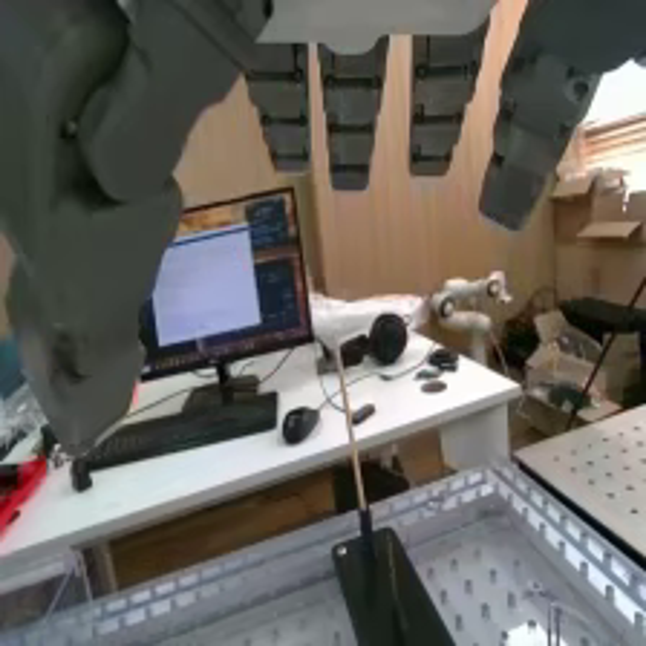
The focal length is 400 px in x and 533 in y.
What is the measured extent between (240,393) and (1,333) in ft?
7.214

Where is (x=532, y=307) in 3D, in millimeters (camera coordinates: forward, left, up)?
(2965, -1545, 82)

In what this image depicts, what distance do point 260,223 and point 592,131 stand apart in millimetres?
2915

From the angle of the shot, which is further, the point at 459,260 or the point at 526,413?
the point at 459,260

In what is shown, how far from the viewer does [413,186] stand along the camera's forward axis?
262.7 centimetres

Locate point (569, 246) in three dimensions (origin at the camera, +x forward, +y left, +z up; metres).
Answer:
(2.898, -1.791, 0.418)

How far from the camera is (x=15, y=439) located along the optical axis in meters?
1.127

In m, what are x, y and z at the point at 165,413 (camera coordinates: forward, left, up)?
(1.033, 0.423, -0.182)

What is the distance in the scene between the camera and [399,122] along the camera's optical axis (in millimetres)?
2571

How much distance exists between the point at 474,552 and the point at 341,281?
2.171 meters

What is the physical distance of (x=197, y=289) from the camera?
3.382 ft

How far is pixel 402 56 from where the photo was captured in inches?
100.55

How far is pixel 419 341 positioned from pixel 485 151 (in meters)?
2.041

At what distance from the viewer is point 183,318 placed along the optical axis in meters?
1.030

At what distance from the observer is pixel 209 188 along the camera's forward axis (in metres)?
2.537

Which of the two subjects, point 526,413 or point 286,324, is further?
point 526,413

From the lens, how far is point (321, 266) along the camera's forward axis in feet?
8.266

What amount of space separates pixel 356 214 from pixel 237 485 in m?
1.984

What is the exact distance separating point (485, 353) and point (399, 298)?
5.619ft

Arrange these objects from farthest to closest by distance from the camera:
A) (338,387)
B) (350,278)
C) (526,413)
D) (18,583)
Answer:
(350,278) > (526,413) > (338,387) > (18,583)

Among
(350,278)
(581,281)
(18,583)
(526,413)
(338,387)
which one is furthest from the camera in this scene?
(581,281)

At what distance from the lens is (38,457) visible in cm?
92.9

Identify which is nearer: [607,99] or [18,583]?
[18,583]
